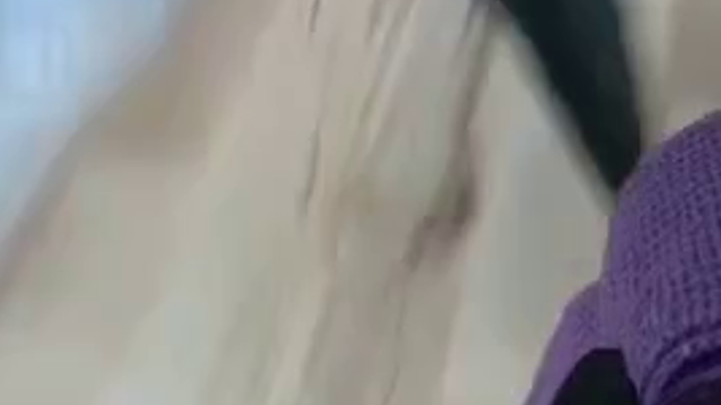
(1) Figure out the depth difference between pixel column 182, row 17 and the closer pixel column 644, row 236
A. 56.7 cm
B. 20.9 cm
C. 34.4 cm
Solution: B
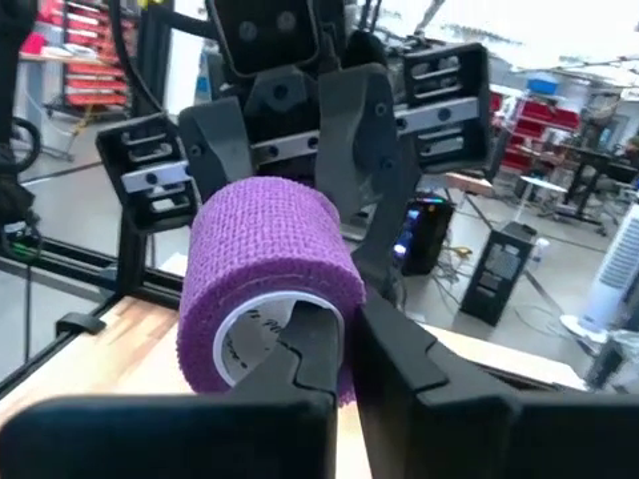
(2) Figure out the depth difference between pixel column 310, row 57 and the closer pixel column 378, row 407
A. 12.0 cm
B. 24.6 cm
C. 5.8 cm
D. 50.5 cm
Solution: A
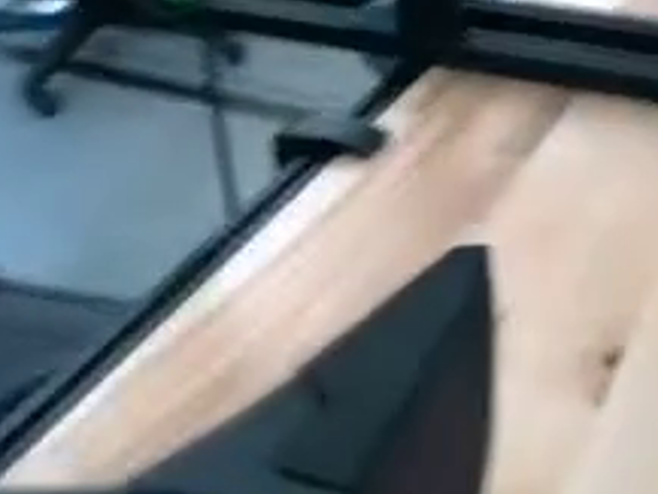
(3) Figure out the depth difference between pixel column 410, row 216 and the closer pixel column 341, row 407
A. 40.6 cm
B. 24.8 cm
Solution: A
